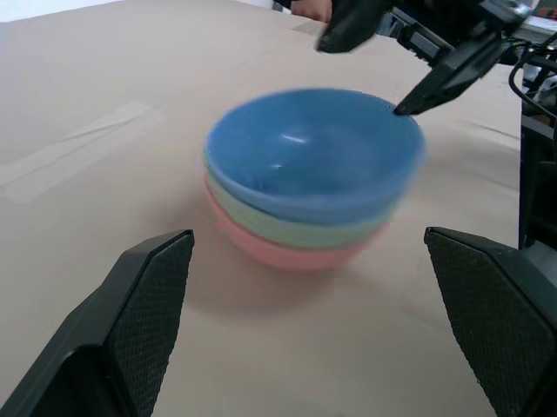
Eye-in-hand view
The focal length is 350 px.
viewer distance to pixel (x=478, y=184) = 345mm
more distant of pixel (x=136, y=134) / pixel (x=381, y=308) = Pixel (x=136, y=134)
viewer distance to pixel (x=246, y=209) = 186mm
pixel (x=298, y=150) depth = 271mm
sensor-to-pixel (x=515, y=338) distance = 65mm
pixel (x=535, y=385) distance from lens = 61mm
